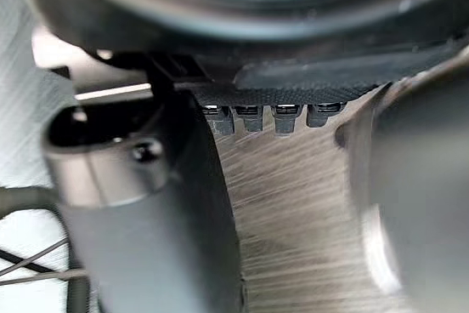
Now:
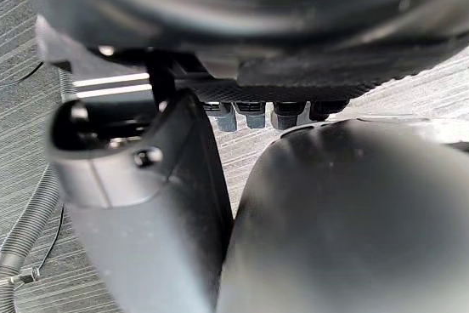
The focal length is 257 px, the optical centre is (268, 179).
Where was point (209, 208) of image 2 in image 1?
on the gripper
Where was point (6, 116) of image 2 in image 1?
hidden
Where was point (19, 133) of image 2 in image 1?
hidden
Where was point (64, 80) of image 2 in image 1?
hidden
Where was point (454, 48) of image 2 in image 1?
on the gripper
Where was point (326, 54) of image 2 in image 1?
on the gripper
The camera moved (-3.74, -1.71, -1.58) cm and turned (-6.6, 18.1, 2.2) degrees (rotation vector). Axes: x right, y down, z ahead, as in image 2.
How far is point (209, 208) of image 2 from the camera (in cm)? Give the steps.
In image 1: it moves with the camera, so can't triangulate
Estimated depth ~ 6.1 cm
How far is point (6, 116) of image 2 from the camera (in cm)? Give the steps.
In image 1: hidden, so can't triangulate
Estimated depth ~ 77.6 cm
